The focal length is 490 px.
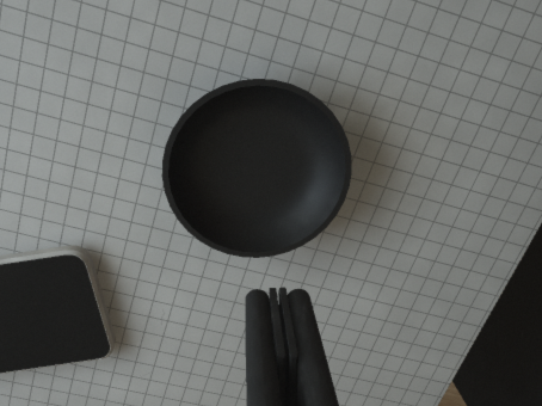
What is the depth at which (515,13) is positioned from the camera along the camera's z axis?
0.232m

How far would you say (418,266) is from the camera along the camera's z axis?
28.3 centimetres

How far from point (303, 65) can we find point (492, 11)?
0.294ft

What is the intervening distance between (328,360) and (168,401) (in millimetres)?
101

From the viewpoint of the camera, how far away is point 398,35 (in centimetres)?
23.0

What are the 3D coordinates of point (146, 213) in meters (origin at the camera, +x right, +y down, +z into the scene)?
(-0.065, 0.005, 0.254)

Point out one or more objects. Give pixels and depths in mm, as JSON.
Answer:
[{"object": "bowl", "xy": [257, 167], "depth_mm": 246}]

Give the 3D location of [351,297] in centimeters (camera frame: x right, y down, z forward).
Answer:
(4.5, 5.4, 28.7)

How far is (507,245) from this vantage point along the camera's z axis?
28.2 cm

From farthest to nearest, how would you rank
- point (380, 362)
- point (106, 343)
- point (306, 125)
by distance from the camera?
point (380, 362) → point (106, 343) → point (306, 125)

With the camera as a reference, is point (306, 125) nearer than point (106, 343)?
Yes

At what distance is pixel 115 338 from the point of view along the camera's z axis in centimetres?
28.1

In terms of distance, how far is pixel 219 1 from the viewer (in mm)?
217

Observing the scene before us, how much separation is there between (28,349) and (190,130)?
157mm

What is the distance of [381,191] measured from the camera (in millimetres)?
262

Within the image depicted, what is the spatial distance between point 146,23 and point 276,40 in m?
0.060

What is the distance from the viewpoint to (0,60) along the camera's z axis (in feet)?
0.712
